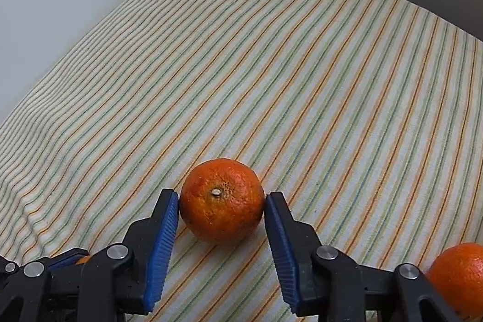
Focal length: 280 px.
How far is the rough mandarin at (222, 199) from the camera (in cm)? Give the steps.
Actual span ~ 3.7 cm
Edge pixels: (214, 243), (230, 159)
Span in pixels = sqrt((230 - 214)**2 + (243 - 159)**2) = 86 px
Depth = focal length * actual span / span in pixels = 280 * 3.7 / 86 = 12.0 cm
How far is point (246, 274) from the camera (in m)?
0.117
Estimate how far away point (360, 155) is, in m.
0.132
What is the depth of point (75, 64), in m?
0.240
